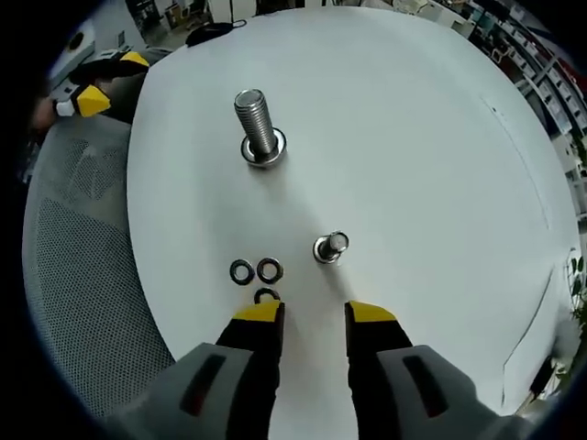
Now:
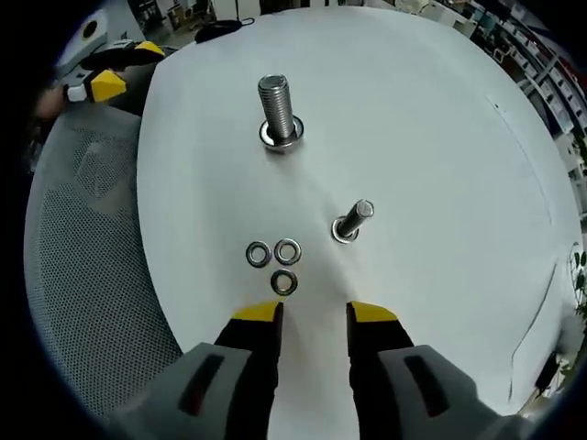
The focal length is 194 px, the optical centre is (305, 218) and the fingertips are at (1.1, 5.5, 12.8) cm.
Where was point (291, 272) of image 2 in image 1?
[274, 290]
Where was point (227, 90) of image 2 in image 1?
[214, 99]
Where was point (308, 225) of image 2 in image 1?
[291, 243]
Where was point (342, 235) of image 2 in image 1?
[323, 257]
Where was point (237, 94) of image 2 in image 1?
[223, 103]
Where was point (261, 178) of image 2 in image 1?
[244, 194]
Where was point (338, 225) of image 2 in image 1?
[320, 247]
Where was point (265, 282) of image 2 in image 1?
[249, 298]
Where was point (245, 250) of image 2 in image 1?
[229, 268]
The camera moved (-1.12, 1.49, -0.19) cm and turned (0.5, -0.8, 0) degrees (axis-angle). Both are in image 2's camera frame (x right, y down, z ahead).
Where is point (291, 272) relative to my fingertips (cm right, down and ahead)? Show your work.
Same point in image 1: (274, 290)
Lens distortion: too large to triangulate
Depth by eye ~ 13.6 cm
Right of the camera = (x - centre x) * depth / focal length = (291 - 305) * 13.6 / 194 = -1.0 cm
Down from the camera = (y - centre y) * depth / focal length = (272 - 218) * 13.6 / 194 = 3.8 cm
From the fingertips = (right, down, depth) - fingertips = (-1.0, 3.8, 13.6) - (1.1, 5.5, 12.8) = (-2.1, -1.7, 0.8) cm
Would the fingertips close on that exact spot? maybe
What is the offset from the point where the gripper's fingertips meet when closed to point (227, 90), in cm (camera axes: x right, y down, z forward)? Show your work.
Same point in image 1: (214, 99)
Lens distortion: too large to triangulate
Depth by eye ~ 18.5 cm
Right of the camera ~ -9.5 cm
Down from the camera ~ -15.7 cm
From the fingertips = (right, down, depth) - fingertips = (-9.5, -15.7, 18.5) - (1.1, 5.5, 12.8) = (-10.6, -21.2, 5.7) cm
Would the fingertips close on that exact spot? no
